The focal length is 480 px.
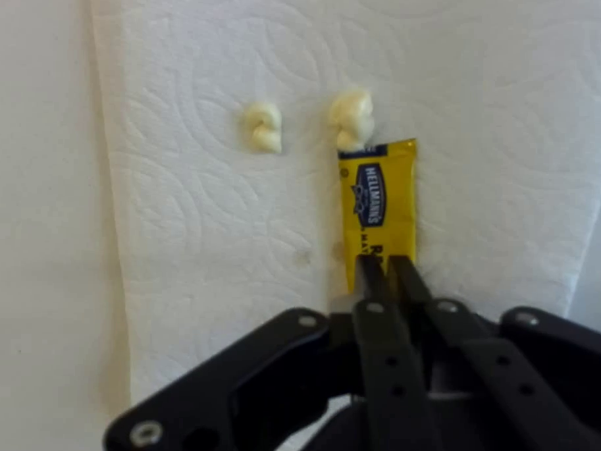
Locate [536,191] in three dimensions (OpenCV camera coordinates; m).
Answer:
(0.083, -0.012, 0.171)

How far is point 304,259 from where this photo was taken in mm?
196

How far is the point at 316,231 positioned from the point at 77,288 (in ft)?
0.35

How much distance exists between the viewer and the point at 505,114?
0.536 feet

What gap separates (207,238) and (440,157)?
0.10 m

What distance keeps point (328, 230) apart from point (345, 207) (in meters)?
0.01

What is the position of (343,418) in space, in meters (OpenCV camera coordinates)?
(0.008, 0.037, 0.091)

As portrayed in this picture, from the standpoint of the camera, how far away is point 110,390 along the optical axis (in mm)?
226

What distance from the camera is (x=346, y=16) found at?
0.16 meters

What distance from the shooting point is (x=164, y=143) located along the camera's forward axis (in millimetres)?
181

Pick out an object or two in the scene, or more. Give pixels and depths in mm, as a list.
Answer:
- folded paper towel (216, 282): 201 mm
- pale dab (353, 120): 172 mm

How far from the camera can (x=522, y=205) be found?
17.4 cm

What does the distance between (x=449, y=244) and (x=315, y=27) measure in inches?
3.73

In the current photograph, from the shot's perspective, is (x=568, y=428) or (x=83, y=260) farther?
(x=83, y=260)

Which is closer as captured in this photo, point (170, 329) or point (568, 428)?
point (568, 428)

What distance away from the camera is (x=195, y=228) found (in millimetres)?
192

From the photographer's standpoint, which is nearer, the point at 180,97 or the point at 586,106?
the point at 586,106

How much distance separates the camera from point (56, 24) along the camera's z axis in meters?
0.17
